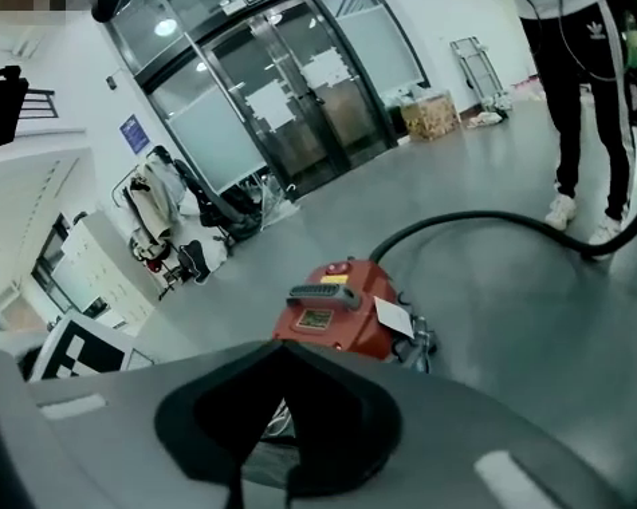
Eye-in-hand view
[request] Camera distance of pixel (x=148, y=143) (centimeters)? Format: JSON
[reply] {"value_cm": 169.9}
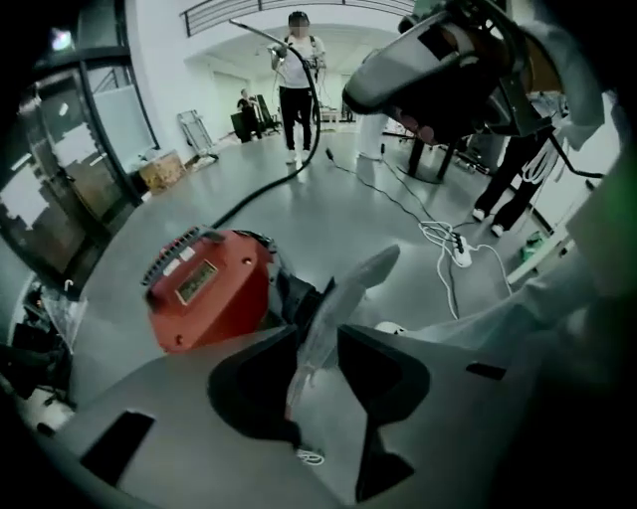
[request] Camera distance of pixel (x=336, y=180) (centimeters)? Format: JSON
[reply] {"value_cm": 115.0}
